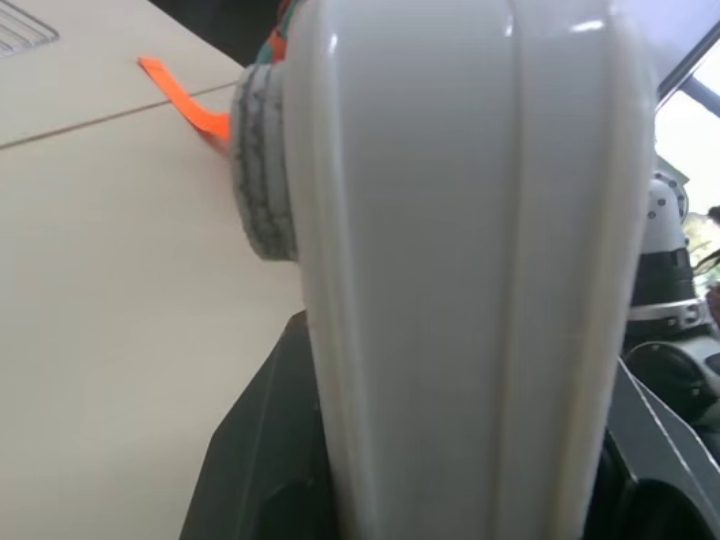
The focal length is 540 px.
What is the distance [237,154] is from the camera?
0.205 ft

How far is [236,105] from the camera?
0.063 meters

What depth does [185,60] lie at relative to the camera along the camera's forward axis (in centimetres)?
53.5

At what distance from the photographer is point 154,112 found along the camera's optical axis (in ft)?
1.473

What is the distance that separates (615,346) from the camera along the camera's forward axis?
0.059 metres

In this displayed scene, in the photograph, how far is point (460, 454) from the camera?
0.057 m

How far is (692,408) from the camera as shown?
322 millimetres

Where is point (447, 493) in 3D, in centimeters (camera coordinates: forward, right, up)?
(5.8, 0.9, -2.4)

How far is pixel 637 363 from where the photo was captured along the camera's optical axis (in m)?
0.337

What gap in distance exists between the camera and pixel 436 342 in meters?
0.057

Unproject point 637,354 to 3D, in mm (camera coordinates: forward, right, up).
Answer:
(337, 176, -54)
